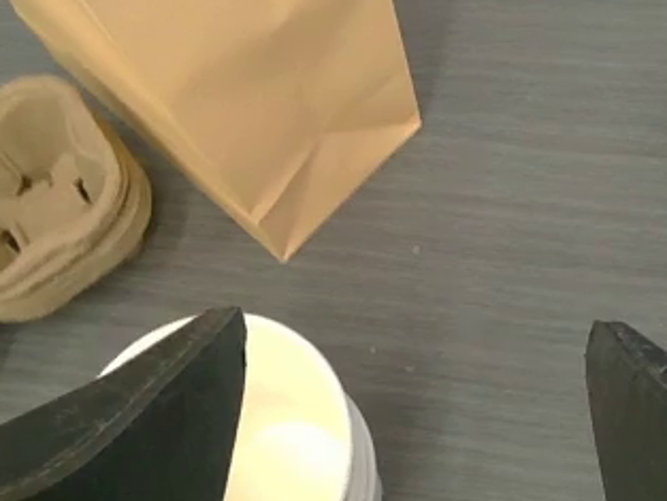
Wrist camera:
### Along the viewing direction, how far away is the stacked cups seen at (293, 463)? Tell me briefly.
Estimated at 28.5 cm.

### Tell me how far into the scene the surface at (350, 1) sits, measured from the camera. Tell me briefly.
Its depth is about 34.7 cm.

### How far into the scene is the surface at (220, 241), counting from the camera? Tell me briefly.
Close to 46.5 cm.

